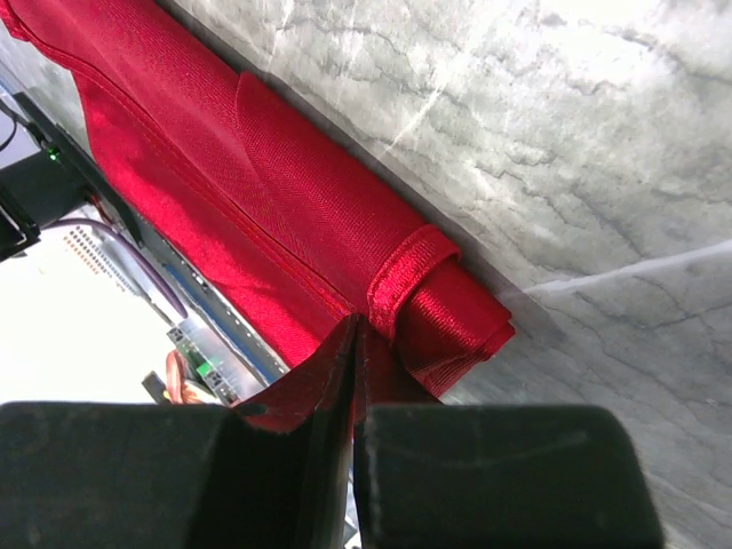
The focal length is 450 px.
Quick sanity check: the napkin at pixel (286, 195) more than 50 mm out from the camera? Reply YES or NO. YES.
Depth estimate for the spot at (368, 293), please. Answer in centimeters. 10.3 cm.
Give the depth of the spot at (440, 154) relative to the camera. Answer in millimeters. 84 mm.
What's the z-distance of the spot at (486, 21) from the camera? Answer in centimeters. 6.2 cm.
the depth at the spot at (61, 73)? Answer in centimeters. 27.9 cm.
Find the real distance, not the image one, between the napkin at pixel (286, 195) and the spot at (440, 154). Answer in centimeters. 4.4 cm.
